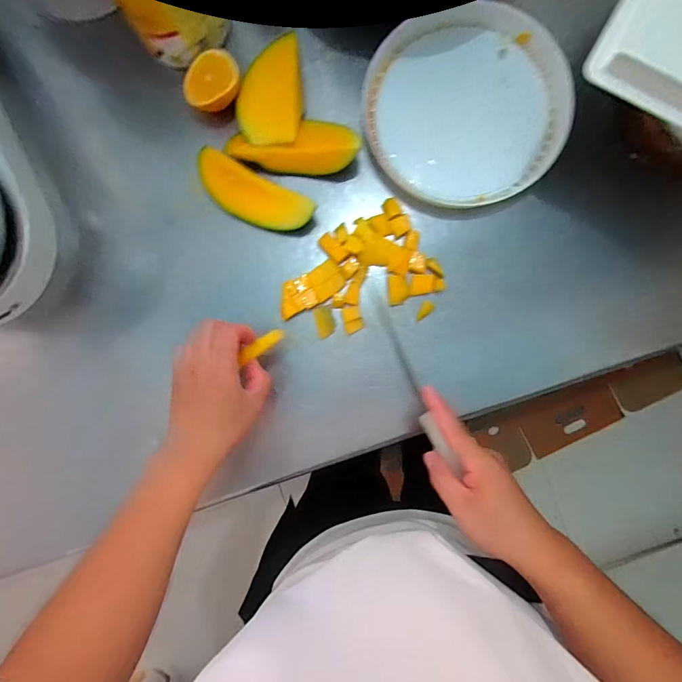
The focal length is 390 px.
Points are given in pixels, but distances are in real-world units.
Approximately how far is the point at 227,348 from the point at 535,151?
373 mm

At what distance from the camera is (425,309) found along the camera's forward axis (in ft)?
1.394

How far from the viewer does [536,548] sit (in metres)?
0.300

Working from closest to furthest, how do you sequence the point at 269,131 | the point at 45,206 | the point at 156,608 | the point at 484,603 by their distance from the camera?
the point at 484,603 < the point at 156,608 < the point at 269,131 < the point at 45,206

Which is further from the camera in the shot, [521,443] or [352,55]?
[521,443]

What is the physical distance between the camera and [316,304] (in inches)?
16.66

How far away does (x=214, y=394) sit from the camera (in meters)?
0.320

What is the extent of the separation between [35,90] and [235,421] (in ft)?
1.739

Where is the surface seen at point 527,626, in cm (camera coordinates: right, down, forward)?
(12.1, 18.6, 25.5)

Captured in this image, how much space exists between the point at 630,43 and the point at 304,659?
1.545 feet

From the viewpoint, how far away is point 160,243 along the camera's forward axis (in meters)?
0.709

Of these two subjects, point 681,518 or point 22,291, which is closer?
point 22,291

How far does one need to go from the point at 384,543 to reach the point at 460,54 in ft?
1.624

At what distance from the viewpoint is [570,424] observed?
1227 millimetres

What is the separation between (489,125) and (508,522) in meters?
0.388

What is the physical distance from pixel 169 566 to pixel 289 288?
0.268m

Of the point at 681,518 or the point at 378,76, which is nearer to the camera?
the point at 378,76

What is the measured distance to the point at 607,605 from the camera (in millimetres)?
280

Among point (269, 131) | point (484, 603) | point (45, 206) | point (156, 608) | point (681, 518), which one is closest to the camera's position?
point (484, 603)

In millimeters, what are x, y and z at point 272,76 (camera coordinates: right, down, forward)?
(-70, -272, 403)

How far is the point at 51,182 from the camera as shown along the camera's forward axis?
1.528 ft

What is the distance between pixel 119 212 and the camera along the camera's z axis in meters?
0.641

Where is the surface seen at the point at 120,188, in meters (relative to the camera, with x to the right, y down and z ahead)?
(-0.360, -0.249, 0.639)
